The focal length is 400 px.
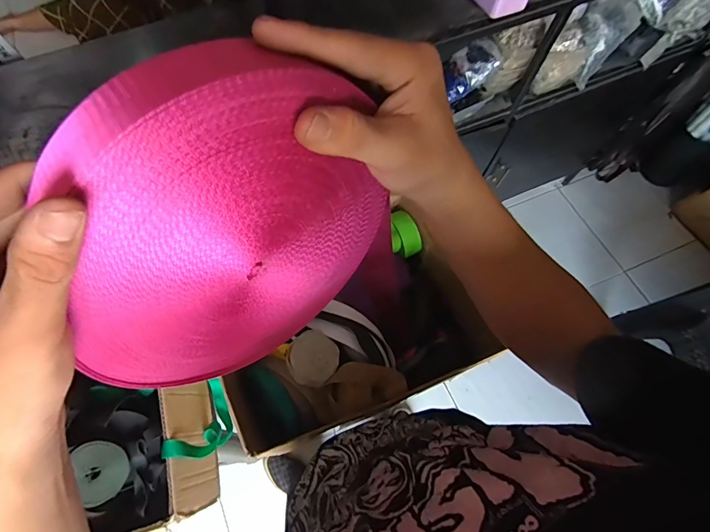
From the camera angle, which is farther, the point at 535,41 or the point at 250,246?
the point at 535,41

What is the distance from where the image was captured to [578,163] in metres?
1.706

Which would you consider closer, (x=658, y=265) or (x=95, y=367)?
(x=95, y=367)

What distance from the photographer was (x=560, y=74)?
0.989 m

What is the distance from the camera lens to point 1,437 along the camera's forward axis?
0.144m

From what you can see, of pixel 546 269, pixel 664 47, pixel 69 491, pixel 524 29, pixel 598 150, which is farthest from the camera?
pixel 598 150

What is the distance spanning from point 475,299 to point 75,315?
11.28 inches

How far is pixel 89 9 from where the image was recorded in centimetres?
193.4

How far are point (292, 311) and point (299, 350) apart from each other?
433 millimetres

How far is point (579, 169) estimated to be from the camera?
171.9 cm

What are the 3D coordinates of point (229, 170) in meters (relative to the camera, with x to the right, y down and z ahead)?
(-0.055, -0.042, 0.170)

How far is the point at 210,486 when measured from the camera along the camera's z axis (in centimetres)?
66.2

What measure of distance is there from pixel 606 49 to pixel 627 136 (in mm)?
577

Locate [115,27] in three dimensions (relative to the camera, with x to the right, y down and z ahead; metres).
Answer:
(-1.284, -1.275, 2.005)

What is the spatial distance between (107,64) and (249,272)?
0.658 metres

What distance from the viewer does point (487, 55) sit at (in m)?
0.888

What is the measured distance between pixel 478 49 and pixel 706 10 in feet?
2.128

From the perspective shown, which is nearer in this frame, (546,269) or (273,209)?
(273,209)

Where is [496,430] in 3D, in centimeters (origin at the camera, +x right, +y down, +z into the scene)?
(11.1, 13.2, 33.7)

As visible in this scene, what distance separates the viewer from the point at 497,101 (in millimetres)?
1017

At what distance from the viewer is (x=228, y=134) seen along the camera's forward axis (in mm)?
160

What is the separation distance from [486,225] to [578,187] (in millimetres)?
1716

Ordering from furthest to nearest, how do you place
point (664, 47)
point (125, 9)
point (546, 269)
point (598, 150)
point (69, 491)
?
1. point (125, 9)
2. point (598, 150)
3. point (664, 47)
4. point (546, 269)
5. point (69, 491)
